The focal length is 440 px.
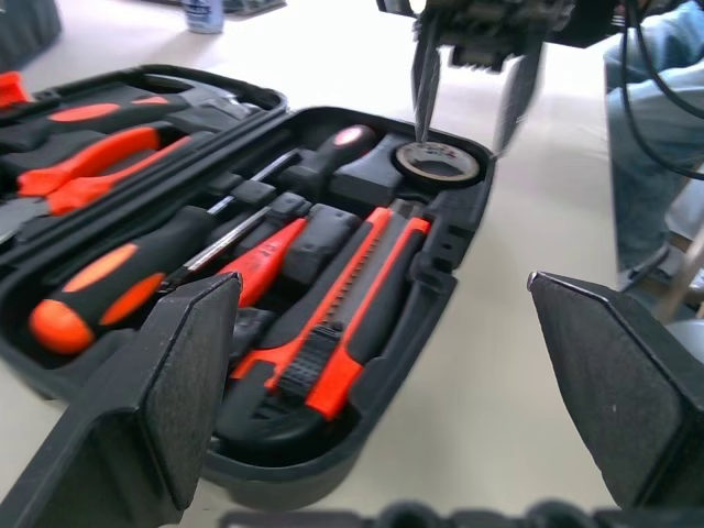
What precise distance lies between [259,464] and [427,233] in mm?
132

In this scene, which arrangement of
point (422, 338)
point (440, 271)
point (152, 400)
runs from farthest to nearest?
1. point (440, 271)
2. point (422, 338)
3. point (152, 400)

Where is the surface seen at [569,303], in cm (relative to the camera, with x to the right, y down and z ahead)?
(4.4, 0.8, 8.6)

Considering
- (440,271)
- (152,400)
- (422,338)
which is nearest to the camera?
(152,400)

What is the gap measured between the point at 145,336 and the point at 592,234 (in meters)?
0.280

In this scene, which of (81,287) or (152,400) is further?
(81,287)

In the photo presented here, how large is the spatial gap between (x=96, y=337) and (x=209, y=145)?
136 mm

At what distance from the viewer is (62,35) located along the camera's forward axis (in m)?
0.486

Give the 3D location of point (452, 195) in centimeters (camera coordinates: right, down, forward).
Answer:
(5.7, -3.9, 24.3)

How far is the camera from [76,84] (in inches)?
12.04

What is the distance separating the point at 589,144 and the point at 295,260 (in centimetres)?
31.8

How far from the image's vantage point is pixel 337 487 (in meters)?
0.142

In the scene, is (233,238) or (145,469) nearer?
(145,469)

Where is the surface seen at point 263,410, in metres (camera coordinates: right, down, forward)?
(-0.027, 0.046, 0.135)

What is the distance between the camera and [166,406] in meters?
0.064

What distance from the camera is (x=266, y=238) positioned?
20.6 centimetres

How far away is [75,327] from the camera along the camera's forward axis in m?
0.151

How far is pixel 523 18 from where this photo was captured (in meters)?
0.224

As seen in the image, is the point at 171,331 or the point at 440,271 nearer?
the point at 171,331

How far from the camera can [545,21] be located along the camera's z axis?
22.2cm

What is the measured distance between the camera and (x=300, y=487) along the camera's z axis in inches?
4.61

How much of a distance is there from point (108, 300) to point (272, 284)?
6.4 centimetres

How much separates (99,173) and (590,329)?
9.76 inches
